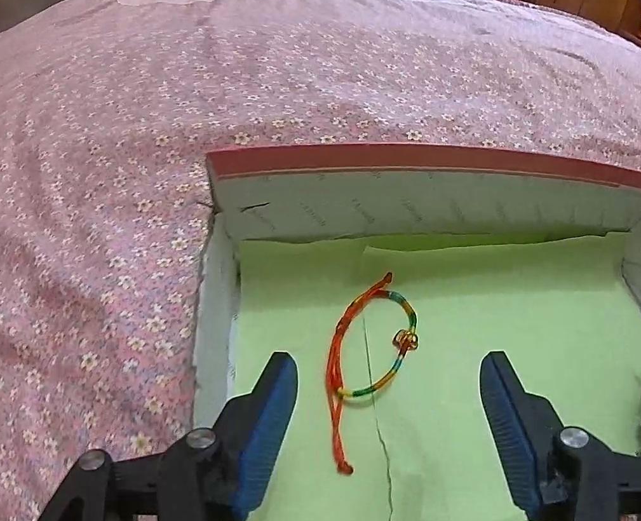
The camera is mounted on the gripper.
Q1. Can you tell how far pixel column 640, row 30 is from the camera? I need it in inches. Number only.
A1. 50.8

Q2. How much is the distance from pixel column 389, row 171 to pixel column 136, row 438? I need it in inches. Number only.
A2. 7.0

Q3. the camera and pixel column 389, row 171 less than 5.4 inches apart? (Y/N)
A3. N

